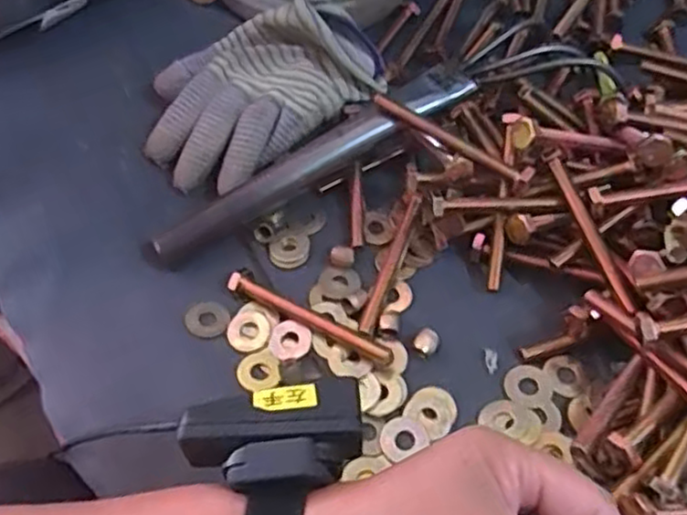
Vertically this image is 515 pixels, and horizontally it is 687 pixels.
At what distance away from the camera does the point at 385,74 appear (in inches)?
20.02

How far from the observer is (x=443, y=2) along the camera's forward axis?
0.539m

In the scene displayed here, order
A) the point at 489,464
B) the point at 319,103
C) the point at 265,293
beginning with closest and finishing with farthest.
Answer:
the point at 489,464 < the point at 265,293 < the point at 319,103

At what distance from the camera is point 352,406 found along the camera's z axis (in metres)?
0.269

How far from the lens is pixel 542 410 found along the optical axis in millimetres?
365

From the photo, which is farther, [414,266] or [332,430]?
[414,266]

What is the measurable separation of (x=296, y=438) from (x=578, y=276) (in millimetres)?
209

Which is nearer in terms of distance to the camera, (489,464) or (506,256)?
(489,464)

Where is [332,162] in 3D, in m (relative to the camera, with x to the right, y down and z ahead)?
(-0.007, -0.058, 0.429)

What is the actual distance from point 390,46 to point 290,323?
24.0cm

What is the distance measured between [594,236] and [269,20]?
25.6 cm

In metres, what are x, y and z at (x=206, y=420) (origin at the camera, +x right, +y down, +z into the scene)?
(-0.052, 0.062, 0.265)

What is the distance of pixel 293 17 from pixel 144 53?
0.352 ft

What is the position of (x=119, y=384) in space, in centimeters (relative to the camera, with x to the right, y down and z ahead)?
(-12.2, 6.9, 37.7)

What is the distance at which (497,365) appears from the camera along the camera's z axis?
1.246 ft

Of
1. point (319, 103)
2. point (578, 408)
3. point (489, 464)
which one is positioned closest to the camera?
point (489, 464)

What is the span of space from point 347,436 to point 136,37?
35.1 centimetres

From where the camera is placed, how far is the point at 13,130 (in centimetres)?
44.8

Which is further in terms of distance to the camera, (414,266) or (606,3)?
(606,3)

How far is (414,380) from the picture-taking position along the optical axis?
377 mm

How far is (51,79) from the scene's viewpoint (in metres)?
0.469

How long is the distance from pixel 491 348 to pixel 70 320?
0.238 meters

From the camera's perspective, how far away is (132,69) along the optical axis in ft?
1.562
